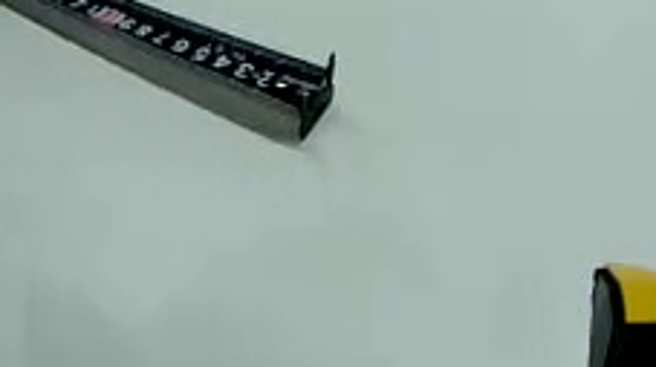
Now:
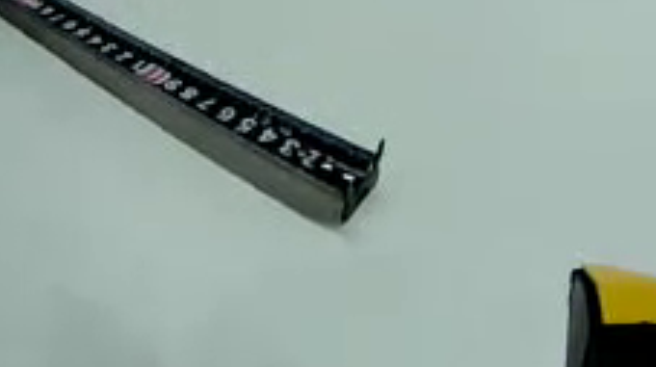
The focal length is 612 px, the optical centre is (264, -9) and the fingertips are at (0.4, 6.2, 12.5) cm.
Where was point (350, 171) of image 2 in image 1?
[304, 87]
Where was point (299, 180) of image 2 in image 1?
[254, 100]
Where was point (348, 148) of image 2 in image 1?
[300, 66]
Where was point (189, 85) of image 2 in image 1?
[143, 22]
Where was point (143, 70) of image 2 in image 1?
[98, 14]
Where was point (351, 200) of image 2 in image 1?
[307, 115]
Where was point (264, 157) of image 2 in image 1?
[219, 82]
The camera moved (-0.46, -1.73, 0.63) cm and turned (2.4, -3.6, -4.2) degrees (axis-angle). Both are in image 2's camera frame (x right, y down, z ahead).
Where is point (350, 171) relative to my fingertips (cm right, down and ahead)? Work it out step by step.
Same point in image 1: (304, 87)
Lens distortion: too large to triangulate
Estimated depth ≈ 20.7 cm
Right of the camera ≈ 3.0 cm
Down from the camera ≈ 6.3 cm
Offset = (right, down, depth) - fingertips = (3.0, 6.3, 20.7) - (0.4, 6.2, 12.5) = (2.6, 0.1, 8.2) cm
Would closing now pinch that exact spot? no
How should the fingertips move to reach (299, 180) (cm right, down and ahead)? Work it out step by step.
Same point in image 1: (254, 100)
Lens distortion: too large to triangulate
Estimated depth ≈ 21.0 cm
Right of the camera ≈ 1.2 cm
Down from the camera ≈ 6.7 cm
Offset = (right, down, depth) - fingertips = (1.2, 6.7, 21.0) - (0.4, 6.2, 12.5) = (0.8, 0.5, 8.5) cm
Would closing now pinch that exact spot? no
